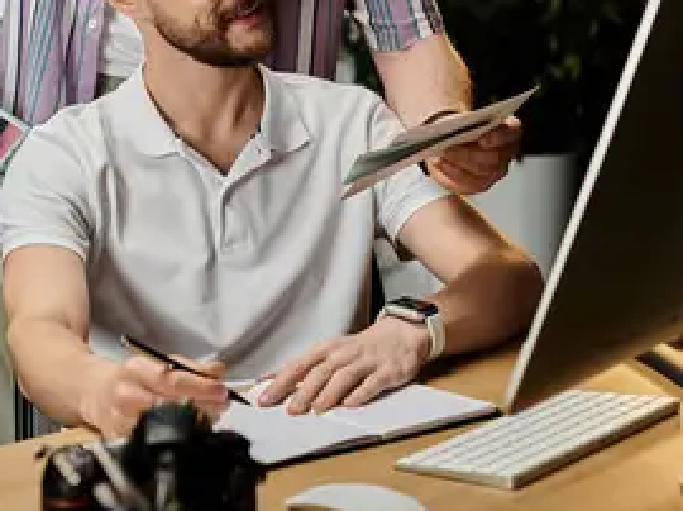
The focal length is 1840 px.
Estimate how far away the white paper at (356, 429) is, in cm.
157.2
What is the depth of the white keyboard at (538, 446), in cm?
150.9
